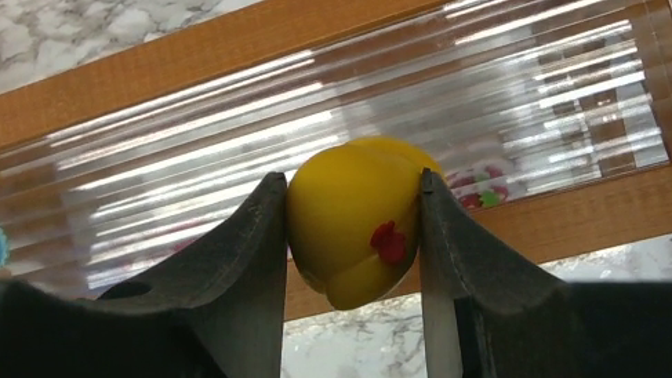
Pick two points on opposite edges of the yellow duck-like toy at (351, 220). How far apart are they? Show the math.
True span: about 4.2 cm
Opposite edges: (328, 298), (377, 137)
Apparent span = sqrt((377 - 328)^2 + (298 - 137)^2) = 168 px
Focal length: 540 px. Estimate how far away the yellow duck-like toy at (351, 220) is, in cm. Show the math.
Distance from the camera = focal length * true span / apparent span = 540 * 4.2 / 168 = 13.5 cm
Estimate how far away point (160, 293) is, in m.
0.069
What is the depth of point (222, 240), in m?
0.095
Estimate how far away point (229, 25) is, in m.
0.180
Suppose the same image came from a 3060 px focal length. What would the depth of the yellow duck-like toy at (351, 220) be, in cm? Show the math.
Distance from the camera = focal length * true span / apparent span = 3060 * 4.2 / 168 = 76.5 cm
